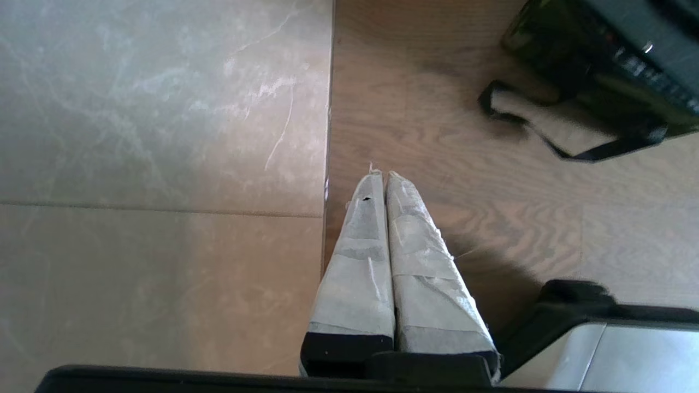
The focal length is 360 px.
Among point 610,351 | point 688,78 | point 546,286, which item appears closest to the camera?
point 610,351

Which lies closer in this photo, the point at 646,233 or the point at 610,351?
the point at 610,351

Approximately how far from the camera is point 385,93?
614 mm

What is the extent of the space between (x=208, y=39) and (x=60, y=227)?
421mm

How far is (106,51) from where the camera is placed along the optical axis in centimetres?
61.5

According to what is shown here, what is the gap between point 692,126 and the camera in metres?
0.462

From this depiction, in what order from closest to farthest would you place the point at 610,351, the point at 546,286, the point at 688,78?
the point at 610,351 < the point at 688,78 < the point at 546,286

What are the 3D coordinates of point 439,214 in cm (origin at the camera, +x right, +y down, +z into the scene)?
(15.5, 2.4, 60.6)

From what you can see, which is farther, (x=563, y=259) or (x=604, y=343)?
(x=563, y=259)

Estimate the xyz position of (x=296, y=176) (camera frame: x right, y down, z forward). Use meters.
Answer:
(-0.090, -0.041, 0.605)

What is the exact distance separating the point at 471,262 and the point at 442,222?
0.085 metres

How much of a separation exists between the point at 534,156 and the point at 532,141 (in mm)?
28

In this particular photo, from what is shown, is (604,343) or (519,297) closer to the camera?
(604,343)

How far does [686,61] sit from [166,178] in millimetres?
781

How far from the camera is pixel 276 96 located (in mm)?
612

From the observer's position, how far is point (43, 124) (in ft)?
2.026

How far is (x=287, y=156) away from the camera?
1.990ft

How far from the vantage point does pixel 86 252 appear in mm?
609

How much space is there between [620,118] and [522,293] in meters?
0.321

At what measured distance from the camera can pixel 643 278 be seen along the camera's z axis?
602 millimetres

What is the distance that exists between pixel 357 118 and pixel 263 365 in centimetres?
44.8

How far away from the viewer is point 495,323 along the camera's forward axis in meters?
0.602

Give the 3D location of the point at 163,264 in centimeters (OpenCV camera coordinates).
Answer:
(-31.9, 10.9, 59.9)
